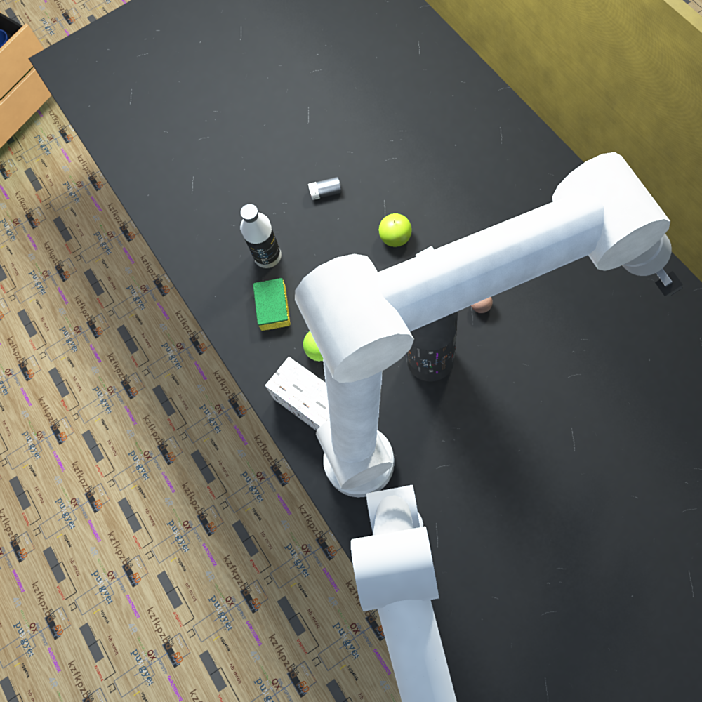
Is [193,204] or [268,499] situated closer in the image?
[193,204]

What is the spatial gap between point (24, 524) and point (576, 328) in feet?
5.59

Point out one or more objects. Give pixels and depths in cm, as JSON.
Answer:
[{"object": "bottle", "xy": [260, 237], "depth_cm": 139.0}, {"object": "box", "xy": [300, 393], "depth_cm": 131.1}]

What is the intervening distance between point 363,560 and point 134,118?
1.32 meters

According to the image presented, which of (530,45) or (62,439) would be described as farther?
(62,439)

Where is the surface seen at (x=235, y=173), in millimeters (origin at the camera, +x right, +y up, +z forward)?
(-242, 372, 1587)

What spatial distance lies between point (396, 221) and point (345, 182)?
177 mm

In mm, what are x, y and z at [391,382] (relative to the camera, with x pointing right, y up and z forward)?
(74, -57, 1386)

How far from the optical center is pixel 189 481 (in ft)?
7.31

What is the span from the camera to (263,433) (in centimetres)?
225.7

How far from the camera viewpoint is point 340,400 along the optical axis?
36.96 inches

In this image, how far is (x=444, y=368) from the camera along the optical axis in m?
1.34

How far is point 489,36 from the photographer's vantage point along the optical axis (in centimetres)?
155.1

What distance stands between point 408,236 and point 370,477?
1.580 feet

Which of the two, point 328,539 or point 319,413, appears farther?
point 328,539

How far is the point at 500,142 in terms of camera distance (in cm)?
154.8

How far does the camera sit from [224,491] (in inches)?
86.84

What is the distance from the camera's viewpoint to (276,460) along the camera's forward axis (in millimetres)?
2224
